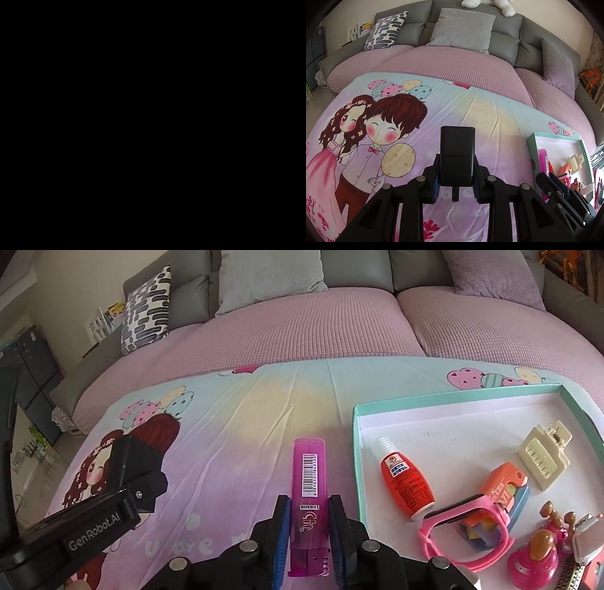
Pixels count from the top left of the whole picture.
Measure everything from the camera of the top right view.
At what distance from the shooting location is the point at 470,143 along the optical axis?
0.093 meters

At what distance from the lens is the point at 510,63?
2.284ft

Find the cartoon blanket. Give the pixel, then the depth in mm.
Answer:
[410,119], 220 mm

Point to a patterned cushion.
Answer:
(386, 31)

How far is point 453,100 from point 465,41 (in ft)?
1.807

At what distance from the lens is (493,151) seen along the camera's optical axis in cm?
20.2

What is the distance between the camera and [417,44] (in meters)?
0.736

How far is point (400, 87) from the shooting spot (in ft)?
0.918

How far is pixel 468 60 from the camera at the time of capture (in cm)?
45.9

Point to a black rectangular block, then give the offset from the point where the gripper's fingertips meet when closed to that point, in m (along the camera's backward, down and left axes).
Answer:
(457, 152), offset (0.041, -0.016, -0.003)

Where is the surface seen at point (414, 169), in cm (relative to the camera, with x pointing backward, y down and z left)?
(-16.8, 6.5, 6.4)

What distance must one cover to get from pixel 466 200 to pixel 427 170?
0.102 metres

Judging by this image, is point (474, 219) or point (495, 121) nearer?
point (474, 219)

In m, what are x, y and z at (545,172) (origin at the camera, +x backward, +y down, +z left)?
(-0.137, 0.075, -0.154)

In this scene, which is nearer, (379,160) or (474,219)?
(474,219)

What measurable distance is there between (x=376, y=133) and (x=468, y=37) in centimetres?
71.4

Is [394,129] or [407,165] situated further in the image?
[394,129]

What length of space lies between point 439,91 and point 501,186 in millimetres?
267

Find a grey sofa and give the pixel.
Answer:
[503,24]

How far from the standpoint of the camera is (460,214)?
13.3 centimetres

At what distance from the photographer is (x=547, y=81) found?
0.526 meters
